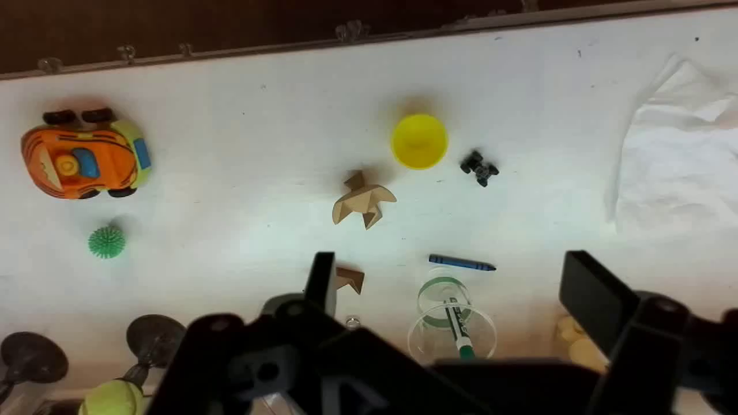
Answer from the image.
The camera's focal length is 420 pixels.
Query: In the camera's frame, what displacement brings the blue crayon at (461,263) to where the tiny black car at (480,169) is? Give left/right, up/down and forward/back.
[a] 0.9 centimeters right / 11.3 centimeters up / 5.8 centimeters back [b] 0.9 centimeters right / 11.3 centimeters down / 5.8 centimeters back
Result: a
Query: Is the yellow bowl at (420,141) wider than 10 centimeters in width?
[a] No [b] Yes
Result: a
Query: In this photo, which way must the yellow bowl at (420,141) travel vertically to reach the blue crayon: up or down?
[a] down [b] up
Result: a
